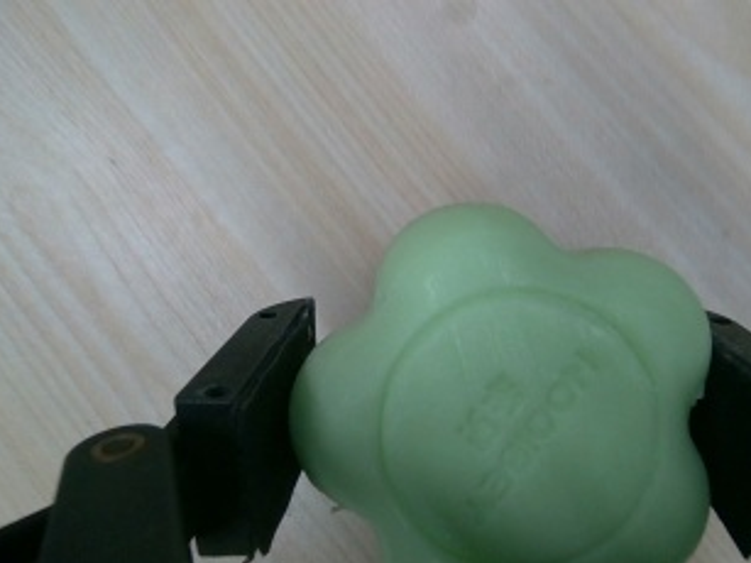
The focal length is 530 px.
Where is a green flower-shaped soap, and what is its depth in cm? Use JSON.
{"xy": [492, 405], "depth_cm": 6.8}
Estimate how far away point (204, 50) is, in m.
0.133
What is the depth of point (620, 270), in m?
0.076
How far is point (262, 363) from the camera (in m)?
0.074
